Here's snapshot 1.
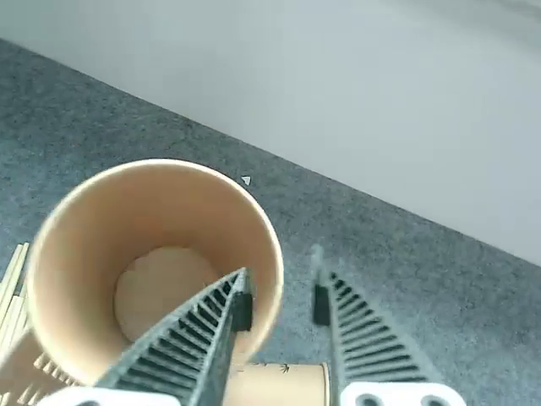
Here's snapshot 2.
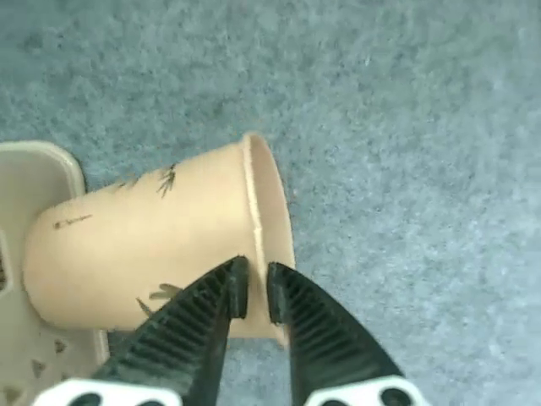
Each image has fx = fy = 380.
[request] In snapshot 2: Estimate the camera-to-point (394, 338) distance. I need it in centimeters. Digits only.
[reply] 18.6
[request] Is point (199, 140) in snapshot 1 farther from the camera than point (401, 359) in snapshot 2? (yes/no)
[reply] yes
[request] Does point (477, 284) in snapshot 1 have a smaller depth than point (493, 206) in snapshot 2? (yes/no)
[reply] no
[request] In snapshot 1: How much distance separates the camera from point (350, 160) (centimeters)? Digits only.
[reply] 40.4
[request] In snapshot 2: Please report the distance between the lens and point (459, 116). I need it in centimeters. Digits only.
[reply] 15.5
